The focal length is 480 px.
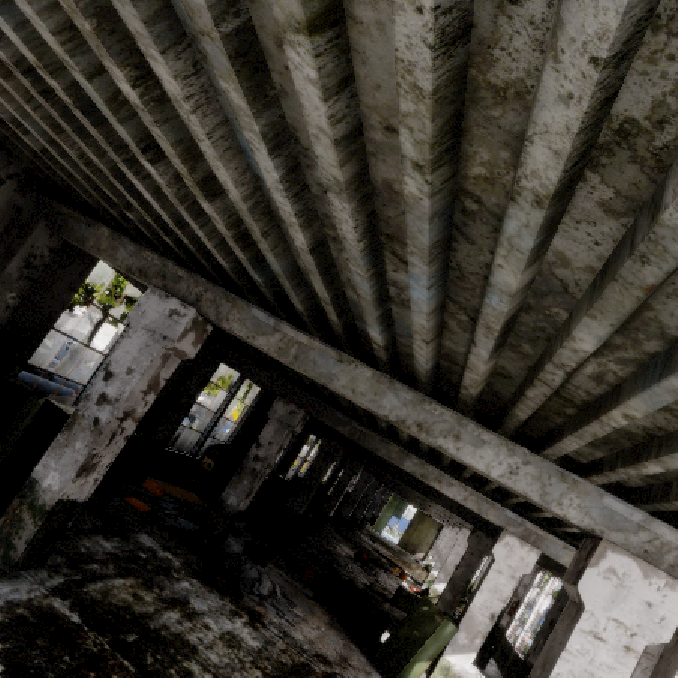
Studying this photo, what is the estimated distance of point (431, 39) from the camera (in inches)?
67.3

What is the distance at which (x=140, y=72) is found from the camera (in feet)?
10.3

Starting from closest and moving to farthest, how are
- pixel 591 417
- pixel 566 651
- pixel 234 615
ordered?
pixel 591 417 < pixel 566 651 < pixel 234 615

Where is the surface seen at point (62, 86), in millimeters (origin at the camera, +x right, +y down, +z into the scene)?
(-2129, -1901, 3819)

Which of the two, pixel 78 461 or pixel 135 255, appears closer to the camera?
pixel 78 461

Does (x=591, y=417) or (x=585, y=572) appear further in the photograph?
(x=585, y=572)

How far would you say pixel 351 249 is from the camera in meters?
3.45

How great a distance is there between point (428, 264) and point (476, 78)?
47.1 inches

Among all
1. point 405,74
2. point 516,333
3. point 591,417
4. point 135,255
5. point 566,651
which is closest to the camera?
point 405,74

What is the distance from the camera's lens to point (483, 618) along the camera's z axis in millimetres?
9428

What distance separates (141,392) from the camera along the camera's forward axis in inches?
241

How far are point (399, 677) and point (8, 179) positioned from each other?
11058 mm

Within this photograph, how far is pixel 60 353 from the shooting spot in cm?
2739

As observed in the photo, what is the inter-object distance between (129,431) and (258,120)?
192 inches

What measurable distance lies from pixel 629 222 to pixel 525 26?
36.1 inches

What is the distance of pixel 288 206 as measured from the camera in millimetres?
3405

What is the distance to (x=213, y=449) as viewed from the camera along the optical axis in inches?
578

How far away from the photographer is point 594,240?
234cm

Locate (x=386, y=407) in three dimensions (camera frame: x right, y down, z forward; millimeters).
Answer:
(521, 804, 5415)

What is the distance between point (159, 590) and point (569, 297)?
7386mm

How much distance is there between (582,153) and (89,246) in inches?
271

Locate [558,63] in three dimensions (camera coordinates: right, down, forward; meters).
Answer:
(0.63, -0.79, 1.54)

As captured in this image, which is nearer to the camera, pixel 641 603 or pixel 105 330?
pixel 641 603
